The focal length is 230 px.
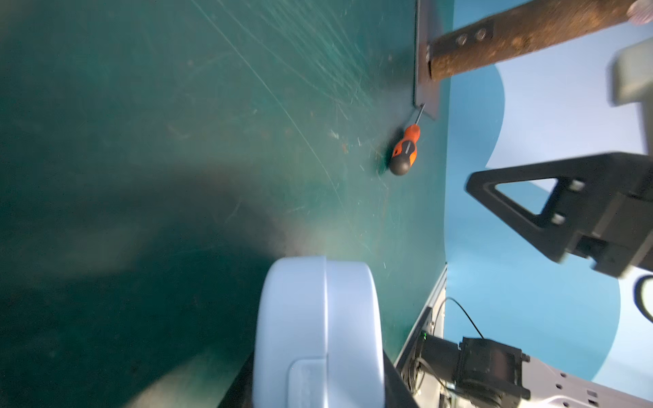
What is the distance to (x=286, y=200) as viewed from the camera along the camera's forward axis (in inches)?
5.43

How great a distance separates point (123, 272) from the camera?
80 mm

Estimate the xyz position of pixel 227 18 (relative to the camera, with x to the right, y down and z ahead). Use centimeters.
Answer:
(-4.2, -8.3, 10.1)

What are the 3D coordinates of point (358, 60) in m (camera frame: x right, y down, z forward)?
(0.030, -0.122, 0.187)

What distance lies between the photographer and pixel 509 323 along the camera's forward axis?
0.58m

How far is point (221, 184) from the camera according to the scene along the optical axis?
0.10 meters

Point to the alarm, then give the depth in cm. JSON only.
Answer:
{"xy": [318, 335], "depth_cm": 7.2}

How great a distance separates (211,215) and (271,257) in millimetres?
42

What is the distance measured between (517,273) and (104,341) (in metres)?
0.71

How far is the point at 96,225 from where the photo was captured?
0.07 metres

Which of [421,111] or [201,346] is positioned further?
[421,111]

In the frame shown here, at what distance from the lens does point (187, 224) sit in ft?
0.31

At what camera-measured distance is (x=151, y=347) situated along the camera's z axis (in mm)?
89

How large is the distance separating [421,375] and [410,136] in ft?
1.33

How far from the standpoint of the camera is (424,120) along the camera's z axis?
0.35 metres

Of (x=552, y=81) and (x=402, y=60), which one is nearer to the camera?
(x=402, y=60)

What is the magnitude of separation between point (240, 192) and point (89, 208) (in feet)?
0.17

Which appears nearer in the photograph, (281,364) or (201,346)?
(281,364)
